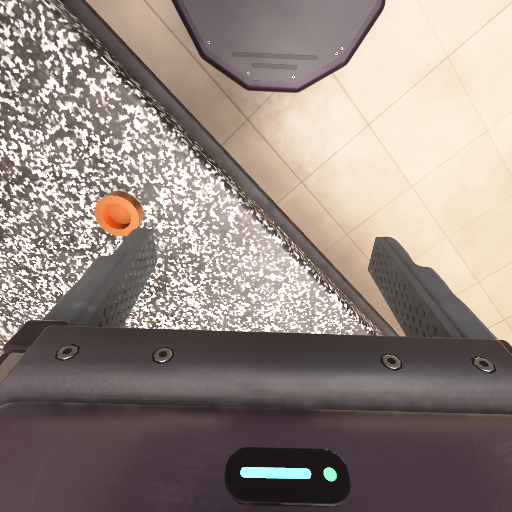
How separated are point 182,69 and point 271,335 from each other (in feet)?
3.830

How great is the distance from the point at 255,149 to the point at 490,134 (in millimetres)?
838

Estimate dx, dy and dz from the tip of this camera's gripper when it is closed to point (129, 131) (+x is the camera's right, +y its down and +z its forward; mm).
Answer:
(-153, -143, 209)

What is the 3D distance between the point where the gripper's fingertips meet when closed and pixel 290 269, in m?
0.306

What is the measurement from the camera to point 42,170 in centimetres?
39.5

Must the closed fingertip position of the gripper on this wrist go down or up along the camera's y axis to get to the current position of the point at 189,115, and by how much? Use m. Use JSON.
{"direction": "up", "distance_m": 0.179}

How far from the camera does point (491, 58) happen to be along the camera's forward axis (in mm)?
1018

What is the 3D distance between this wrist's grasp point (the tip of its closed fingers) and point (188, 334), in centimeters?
9.3

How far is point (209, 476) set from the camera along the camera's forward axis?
4.8 cm

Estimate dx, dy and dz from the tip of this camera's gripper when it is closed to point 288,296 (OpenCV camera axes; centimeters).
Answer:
(4.6, 6.6, 32.5)

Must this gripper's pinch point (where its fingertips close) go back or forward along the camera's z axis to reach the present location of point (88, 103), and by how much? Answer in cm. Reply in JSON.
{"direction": "forward", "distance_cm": 19.4}

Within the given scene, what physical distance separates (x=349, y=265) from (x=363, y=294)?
0.179 metres

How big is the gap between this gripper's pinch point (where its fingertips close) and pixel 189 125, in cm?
31.6

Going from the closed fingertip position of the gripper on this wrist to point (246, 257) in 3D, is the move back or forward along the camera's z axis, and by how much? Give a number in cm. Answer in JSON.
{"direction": "forward", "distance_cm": 29.1}

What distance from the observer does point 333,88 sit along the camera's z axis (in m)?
1.059

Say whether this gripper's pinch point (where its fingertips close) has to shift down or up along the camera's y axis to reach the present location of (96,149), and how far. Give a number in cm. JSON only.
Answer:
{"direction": "up", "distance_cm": 12.5}

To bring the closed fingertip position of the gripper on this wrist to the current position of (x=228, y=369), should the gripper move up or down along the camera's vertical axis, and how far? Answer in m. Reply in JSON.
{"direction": "down", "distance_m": 0.027}

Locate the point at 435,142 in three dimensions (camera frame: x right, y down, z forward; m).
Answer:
(0.646, -0.409, 1.143)

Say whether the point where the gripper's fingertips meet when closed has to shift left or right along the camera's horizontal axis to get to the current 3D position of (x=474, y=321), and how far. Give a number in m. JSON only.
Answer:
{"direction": "right", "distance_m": 0.067}

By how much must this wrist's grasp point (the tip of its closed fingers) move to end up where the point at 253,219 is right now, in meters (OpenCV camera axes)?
(-0.007, -0.046, 0.264)
